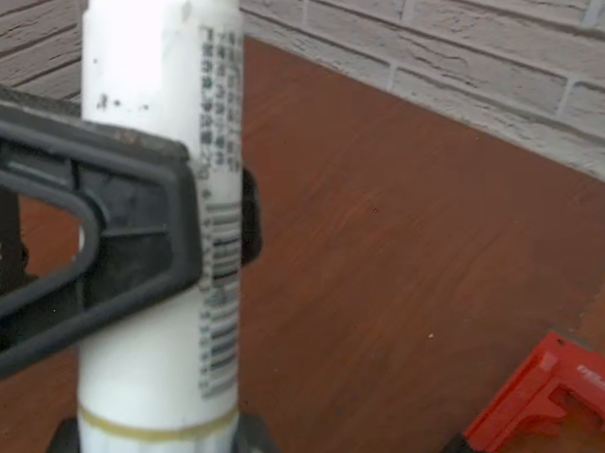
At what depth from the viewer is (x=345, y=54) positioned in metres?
0.774

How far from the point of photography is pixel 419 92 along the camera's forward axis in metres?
0.733

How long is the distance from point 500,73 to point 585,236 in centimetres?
19.3

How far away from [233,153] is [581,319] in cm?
46.2

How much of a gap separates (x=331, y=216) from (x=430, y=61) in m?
0.265

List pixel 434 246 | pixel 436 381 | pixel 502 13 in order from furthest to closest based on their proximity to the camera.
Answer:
pixel 502 13
pixel 434 246
pixel 436 381

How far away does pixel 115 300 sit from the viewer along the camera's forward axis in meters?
0.072

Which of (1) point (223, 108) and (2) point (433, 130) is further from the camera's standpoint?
(2) point (433, 130)

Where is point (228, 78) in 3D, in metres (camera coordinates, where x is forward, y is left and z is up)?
(0.080, 0.011, 0.020)

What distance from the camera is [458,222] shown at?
55.8cm

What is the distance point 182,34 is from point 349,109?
0.625 metres

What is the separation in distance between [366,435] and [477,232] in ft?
0.725

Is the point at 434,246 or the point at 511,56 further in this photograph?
the point at 511,56

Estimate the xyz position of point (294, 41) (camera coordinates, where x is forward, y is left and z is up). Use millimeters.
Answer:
(815, 13, 253)

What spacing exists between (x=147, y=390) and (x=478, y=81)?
2.175 ft

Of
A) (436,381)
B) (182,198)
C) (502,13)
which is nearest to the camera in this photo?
(182,198)

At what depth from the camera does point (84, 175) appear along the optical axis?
0.071 m

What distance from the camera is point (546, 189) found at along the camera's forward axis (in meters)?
0.603

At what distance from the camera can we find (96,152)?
68 mm

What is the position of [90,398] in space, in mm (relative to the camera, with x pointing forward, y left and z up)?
(81, 31, -23)

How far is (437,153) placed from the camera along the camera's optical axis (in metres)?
0.633

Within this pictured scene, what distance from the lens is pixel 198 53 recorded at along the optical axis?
7.5 centimetres

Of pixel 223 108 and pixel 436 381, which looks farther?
pixel 436 381
